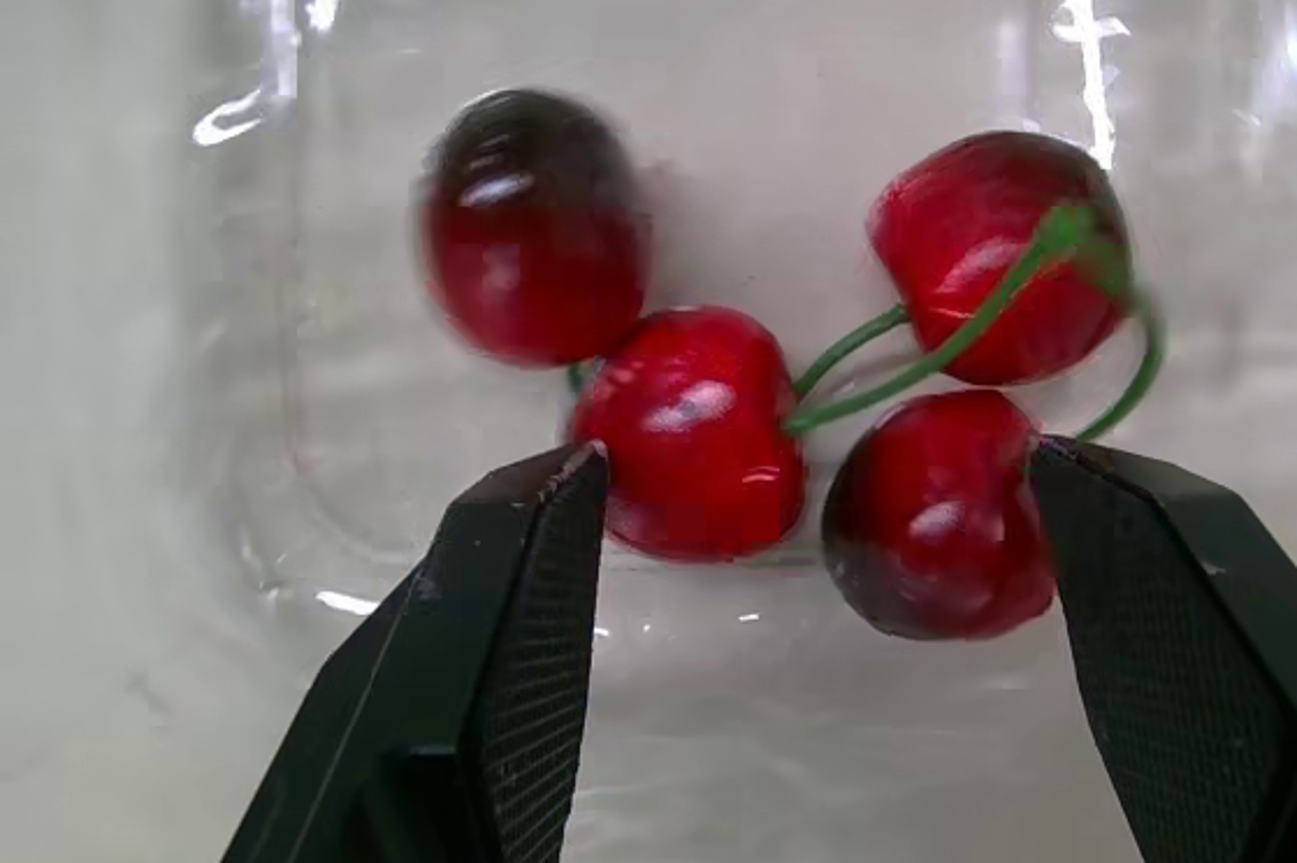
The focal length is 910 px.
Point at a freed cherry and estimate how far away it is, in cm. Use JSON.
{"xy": [936, 553], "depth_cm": 10.4}
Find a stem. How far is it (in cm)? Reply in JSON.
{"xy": [889, 321], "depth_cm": 12.0}
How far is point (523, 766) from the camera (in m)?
0.068
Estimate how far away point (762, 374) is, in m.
0.113
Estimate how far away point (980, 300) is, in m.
0.103
